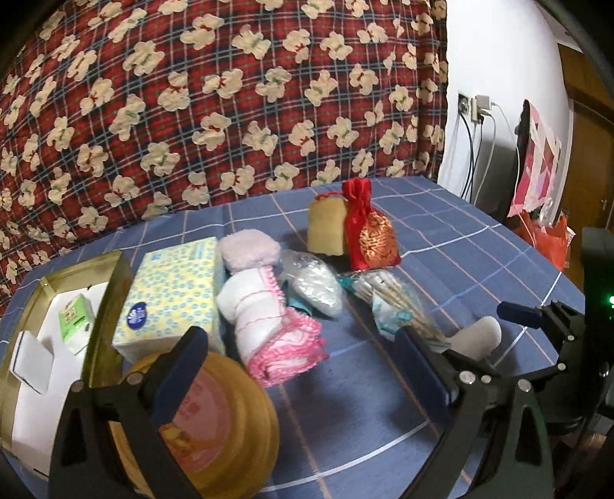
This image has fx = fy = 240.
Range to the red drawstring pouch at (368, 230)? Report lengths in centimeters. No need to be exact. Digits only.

24

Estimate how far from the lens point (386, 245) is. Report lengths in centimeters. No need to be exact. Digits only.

25

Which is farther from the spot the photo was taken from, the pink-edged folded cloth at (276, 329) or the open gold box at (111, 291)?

open gold box

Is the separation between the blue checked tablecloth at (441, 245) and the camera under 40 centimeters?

Yes

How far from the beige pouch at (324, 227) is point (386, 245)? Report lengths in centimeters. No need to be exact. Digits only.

7

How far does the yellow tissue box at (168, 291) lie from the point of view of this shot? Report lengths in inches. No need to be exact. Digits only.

7

